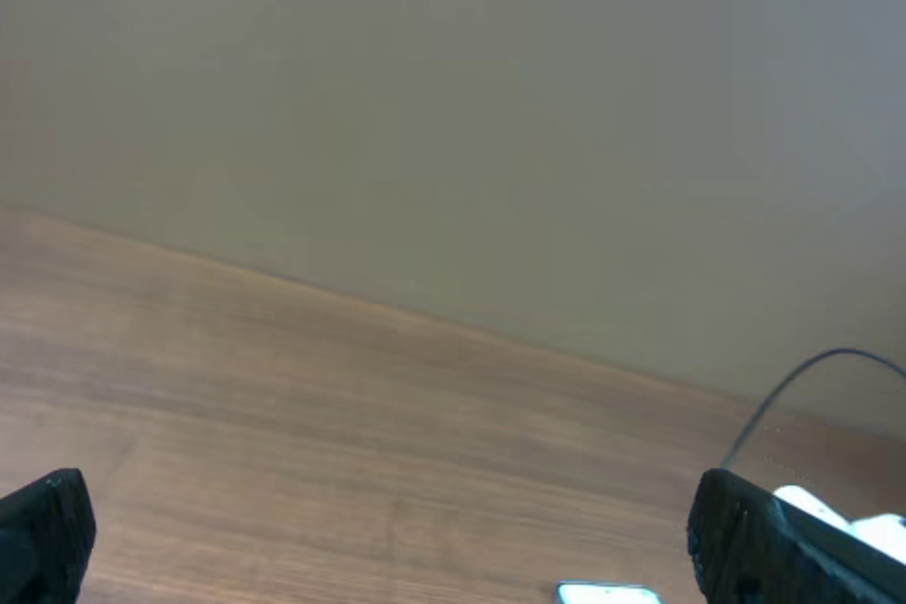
> To reach the phone, how far do I go left or right, up or down, forward or back in cm? Roughly is fine.
right 11 centimeters, down 25 centimeters, forward 17 centimeters
